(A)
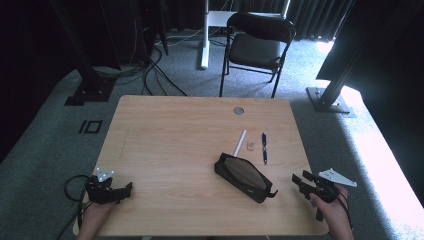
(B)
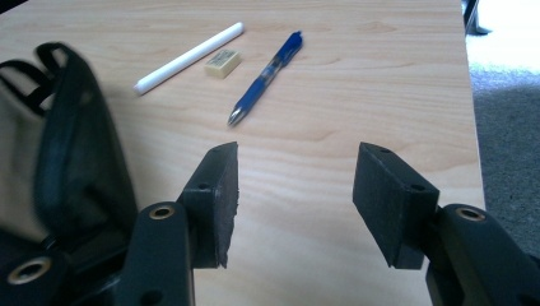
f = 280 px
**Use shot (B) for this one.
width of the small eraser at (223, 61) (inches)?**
0.9 inches or so.

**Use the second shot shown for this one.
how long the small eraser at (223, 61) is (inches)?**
around 1.4 inches

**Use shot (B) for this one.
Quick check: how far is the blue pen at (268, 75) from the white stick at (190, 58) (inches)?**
approx 4.0 inches

